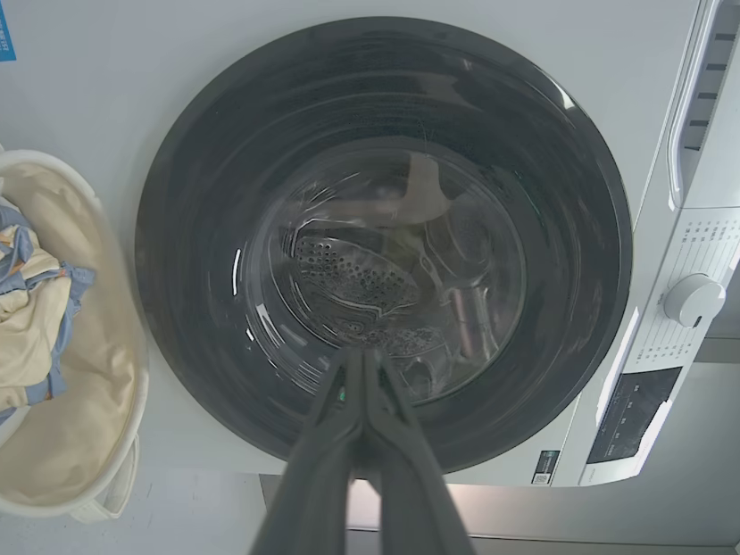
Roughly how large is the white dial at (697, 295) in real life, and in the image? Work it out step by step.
True span ≈ 5.2 cm
Edge pixels: (677, 321), (711, 279)
Span in pixels = √((711 - 677)² + (321 - 279)²) = 54 px
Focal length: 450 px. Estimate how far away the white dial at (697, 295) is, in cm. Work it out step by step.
Distance from the camera = focal length × true span / span in pixels = 450 × 5.2 / 54 = 43.3 cm
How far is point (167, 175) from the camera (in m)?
0.391
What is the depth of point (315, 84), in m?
0.352
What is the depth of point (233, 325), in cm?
48.9
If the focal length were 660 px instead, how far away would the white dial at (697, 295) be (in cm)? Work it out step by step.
Distance from the camera = focal length × true span / span in pixels = 660 × 5.2 / 54 = 63.6 cm
